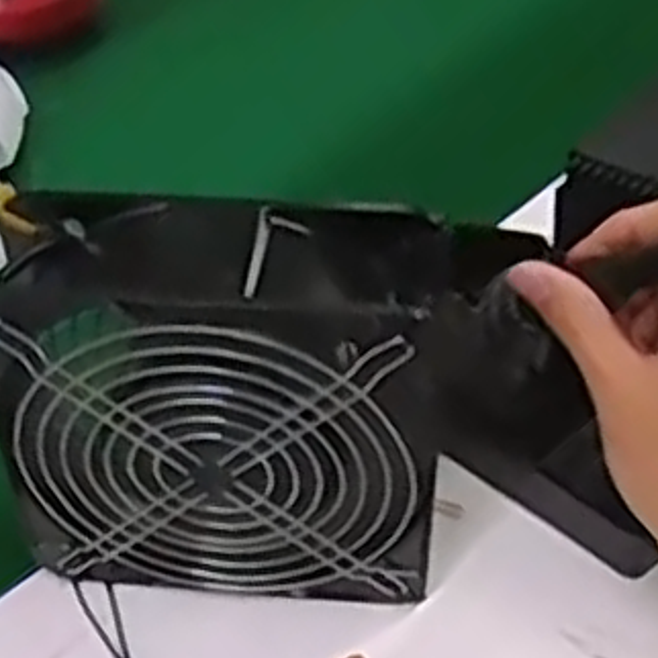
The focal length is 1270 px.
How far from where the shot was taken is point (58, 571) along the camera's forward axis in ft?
1.583

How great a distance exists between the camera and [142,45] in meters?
0.907

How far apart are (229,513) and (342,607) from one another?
6.7 centimetres

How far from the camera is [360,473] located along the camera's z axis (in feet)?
1.373

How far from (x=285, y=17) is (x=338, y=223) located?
0.615 metres

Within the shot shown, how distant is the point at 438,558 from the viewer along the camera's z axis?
0.491 m

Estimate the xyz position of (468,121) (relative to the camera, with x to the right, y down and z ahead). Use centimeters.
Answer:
(11.4, -16.8, 107.0)

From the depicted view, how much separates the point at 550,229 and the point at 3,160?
0.963 feet

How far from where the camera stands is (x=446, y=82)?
105.5cm

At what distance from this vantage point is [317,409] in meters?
0.402

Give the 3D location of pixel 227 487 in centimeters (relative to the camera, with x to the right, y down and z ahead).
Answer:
(-3.5, 5.4, 43.0)

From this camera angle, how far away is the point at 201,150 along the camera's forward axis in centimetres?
95.2

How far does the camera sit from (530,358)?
49.0cm

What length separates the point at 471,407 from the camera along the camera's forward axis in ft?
1.676

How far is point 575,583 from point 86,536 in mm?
184

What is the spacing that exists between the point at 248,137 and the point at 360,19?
13.7cm

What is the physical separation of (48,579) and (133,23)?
51.8 centimetres

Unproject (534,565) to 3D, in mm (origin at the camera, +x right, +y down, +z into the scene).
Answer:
(79, 91, 487)
